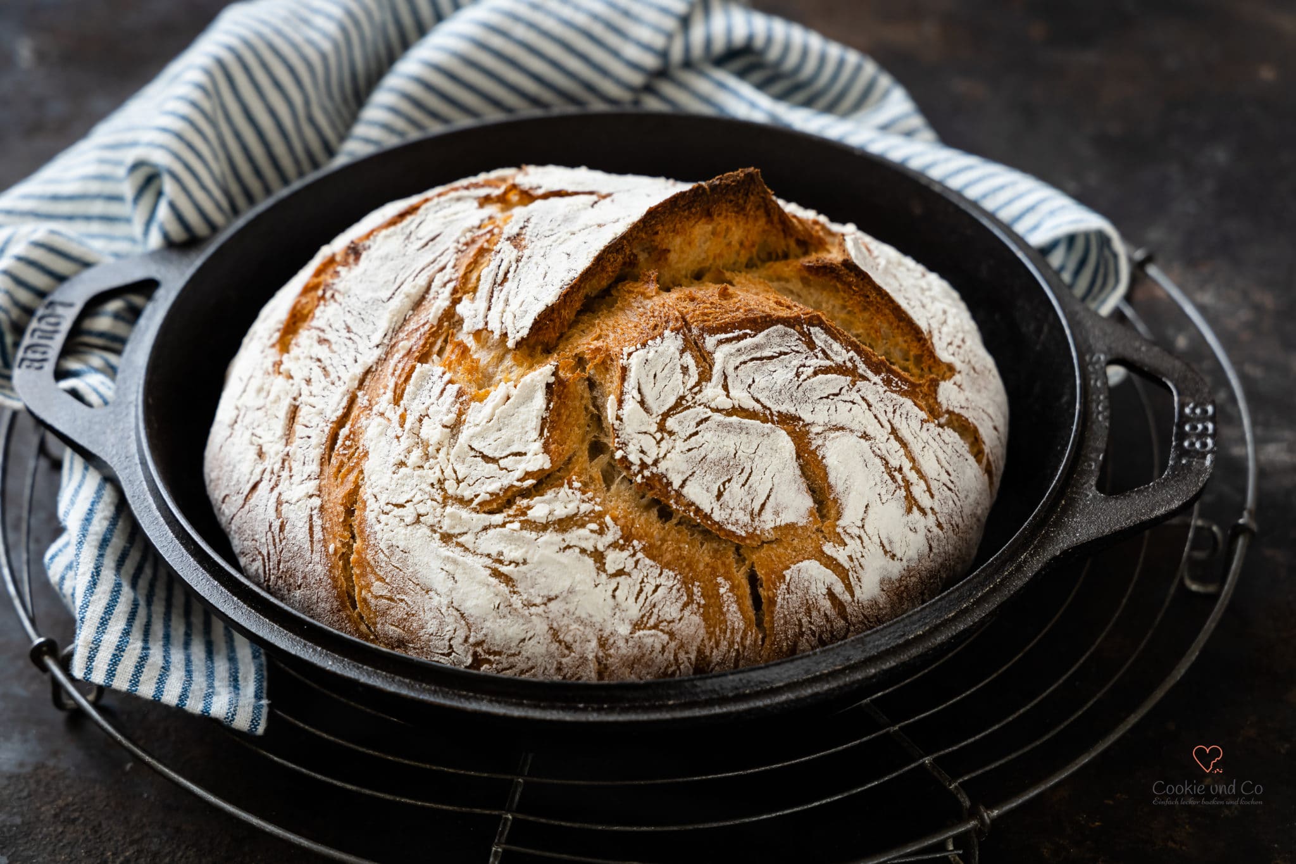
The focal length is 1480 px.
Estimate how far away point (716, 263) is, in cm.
42.1
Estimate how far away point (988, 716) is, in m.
0.442
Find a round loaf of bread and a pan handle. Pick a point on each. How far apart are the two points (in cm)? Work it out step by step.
Round loaf of bread: at (607, 432), depth ≈ 38.4 cm
Pan handle: at (1186, 440), depth ≈ 40.9 cm
Gap across the image ≈ 15.9 cm
Depth gap = 40.9 − 38.4 = 2.5 cm
Distance = √(gap across the image² + depth gap²) = √(15.9² + 2.5²) = 16.1 cm
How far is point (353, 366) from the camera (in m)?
0.408
